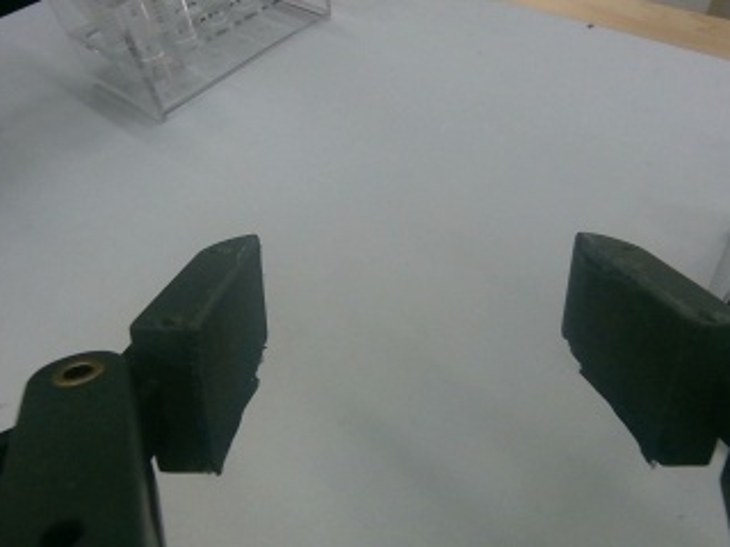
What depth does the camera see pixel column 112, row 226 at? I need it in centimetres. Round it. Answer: About 25 cm.
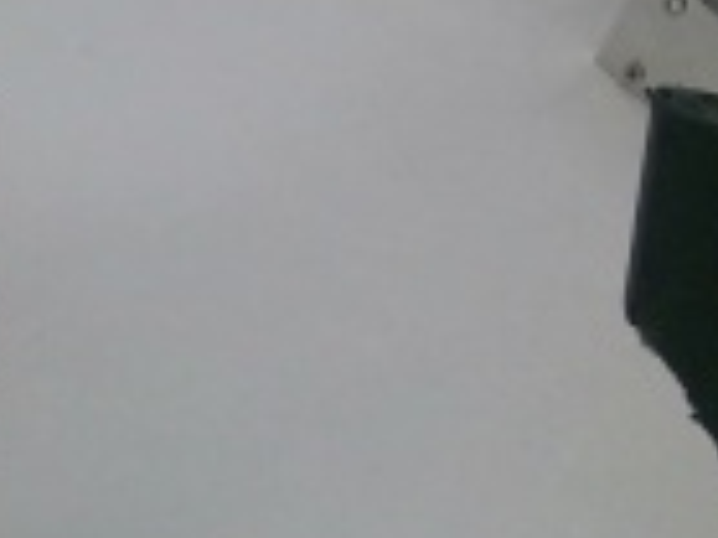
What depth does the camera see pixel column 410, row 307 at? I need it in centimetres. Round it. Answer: About 31 cm.
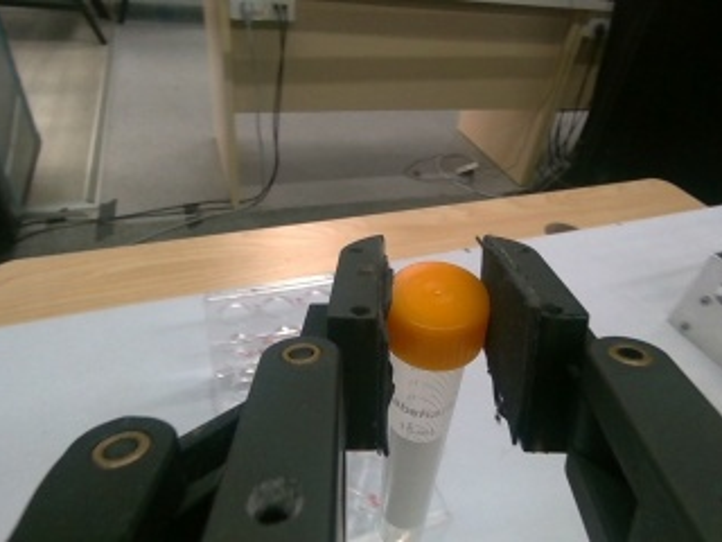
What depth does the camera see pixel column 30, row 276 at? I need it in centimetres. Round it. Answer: About 40 cm.
